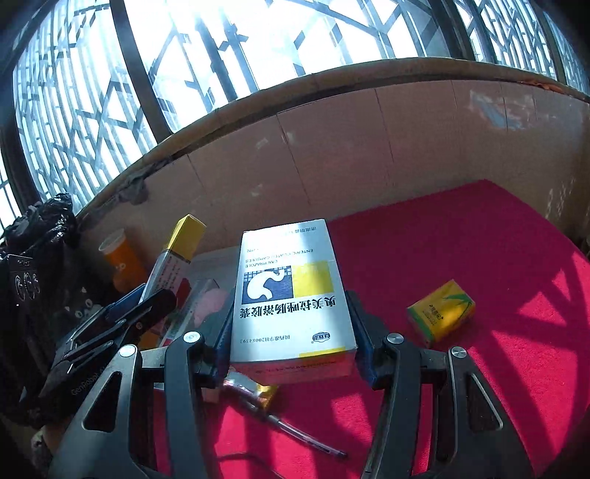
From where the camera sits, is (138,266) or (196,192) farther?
(138,266)

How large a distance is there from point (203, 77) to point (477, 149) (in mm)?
691

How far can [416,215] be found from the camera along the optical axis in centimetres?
39.4

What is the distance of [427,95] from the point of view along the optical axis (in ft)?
1.085

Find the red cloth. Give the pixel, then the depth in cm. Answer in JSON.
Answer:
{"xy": [479, 258], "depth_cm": 25.2}

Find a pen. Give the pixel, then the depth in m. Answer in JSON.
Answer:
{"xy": [302, 431], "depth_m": 0.174}

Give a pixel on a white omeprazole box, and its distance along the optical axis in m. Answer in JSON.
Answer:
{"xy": [288, 299], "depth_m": 0.096}

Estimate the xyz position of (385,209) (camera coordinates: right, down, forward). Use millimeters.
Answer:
(197, -66, 449)

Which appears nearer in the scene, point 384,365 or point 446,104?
point 384,365

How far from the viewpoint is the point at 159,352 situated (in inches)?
2.76

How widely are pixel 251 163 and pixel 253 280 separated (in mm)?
361

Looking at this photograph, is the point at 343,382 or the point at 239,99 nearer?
the point at 343,382

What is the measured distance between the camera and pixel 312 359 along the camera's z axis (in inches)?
3.11

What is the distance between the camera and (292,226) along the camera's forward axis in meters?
0.131

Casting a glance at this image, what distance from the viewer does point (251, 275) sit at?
0.358 feet

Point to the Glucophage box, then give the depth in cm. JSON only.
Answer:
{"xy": [177, 258], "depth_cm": 16.3}

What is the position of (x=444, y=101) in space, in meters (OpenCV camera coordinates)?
(0.323, -0.293, 0.331)

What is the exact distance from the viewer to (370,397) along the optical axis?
183 millimetres

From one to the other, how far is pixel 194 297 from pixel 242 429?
0.812 feet

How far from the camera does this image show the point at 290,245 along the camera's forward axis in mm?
119

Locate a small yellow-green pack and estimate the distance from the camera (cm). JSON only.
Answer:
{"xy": [441, 311], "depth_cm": 20.0}

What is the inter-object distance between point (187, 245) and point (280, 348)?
12.6 cm
